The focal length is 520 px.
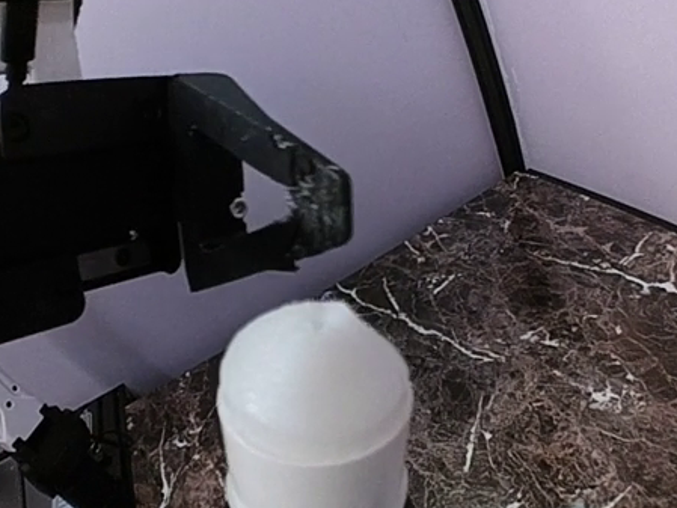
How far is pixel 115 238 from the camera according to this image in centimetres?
15.3

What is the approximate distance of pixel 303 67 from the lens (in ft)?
2.140

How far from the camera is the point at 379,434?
4.8 centimetres

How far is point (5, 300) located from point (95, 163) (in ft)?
0.158

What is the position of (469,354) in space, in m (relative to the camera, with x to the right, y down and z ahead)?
(0.139, 0.106, 0.528)

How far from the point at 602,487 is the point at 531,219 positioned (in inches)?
16.08

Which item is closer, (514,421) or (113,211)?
(113,211)

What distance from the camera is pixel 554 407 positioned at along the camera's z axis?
1.419 ft

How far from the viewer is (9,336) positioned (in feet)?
0.399

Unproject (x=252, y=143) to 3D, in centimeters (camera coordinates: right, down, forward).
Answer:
(-2.0, -2.5, 11.5)

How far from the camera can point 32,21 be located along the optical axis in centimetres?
11.9

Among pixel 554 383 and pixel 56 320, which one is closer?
pixel 56 320

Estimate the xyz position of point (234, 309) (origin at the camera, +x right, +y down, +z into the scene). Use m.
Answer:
(-0.151, 0.081, 0.739)

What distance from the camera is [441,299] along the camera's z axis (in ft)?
2.034

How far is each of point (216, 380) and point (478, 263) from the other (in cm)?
37.2

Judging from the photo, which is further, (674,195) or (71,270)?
(674,195)

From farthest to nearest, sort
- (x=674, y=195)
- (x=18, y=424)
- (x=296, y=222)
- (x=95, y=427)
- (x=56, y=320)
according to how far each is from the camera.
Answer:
(x=95, y=427) → (x=674, y=195) → (x=18, y=424) → (x=56, y=320) → (x=296, y=222)

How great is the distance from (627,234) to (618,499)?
35.0 cm

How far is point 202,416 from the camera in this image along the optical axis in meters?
0.599

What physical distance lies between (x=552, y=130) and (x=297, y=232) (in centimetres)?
71.0

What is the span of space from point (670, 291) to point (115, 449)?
2.248 ft

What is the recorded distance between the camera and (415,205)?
0.797 metres

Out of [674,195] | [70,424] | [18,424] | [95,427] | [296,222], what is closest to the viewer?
[296,222]
